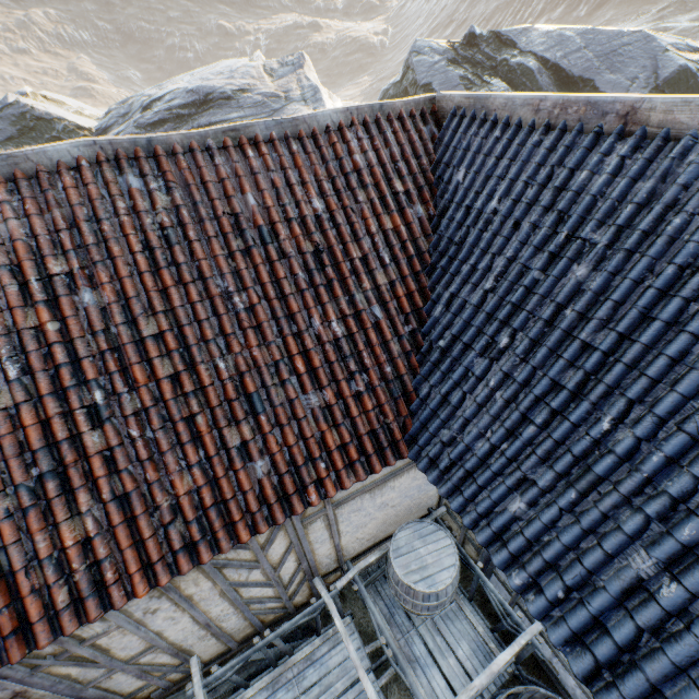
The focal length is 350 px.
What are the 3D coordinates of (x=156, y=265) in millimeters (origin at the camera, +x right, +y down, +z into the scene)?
(-2003, -868, 3631)

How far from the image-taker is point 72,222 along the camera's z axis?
3518 millimetres

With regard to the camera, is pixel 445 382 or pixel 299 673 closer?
pixel 445 382

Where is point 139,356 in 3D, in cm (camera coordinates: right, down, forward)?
(-208, 7, 345)

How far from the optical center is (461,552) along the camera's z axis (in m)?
4.95

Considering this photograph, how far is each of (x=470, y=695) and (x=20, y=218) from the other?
676cm

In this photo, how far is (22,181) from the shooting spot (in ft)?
11.2

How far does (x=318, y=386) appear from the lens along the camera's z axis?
3.89 metres

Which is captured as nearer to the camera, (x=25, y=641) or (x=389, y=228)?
(x=25, y=641)

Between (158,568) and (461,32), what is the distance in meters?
99.4

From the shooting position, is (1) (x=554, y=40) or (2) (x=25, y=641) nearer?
(2) (x=25, y=641)

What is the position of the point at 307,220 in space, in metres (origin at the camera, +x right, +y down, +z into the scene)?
(-0.50, -1.54, 4.16)

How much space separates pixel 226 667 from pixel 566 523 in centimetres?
423

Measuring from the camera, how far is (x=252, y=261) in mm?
3922

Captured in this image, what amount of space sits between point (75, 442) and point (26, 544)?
2.87 ft

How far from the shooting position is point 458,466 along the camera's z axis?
356cm

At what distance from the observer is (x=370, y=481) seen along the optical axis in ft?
14.0

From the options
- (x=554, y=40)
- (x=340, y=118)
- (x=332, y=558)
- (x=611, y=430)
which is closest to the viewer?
(x=611, y=430)

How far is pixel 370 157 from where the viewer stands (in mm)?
4547

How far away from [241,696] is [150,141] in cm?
690

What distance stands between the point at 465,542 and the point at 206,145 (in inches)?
263

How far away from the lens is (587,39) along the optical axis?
14977mm

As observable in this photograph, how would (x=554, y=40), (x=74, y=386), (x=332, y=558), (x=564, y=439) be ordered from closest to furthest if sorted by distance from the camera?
(x=564, y=439) < (x=74, y=386) < (x=332, y=558) < (x=554, y=40)
